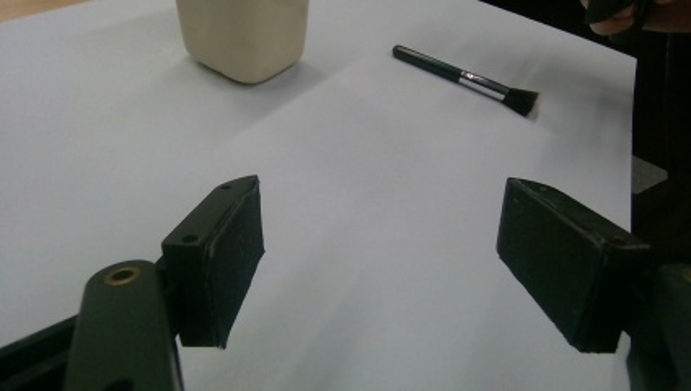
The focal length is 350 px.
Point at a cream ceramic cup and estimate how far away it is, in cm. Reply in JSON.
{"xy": [243, 35], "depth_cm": 24.6}
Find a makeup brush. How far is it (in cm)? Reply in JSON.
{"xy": [519, 100], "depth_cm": 32.0}
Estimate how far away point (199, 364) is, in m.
0.148
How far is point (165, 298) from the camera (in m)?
0.065
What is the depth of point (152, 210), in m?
0.193
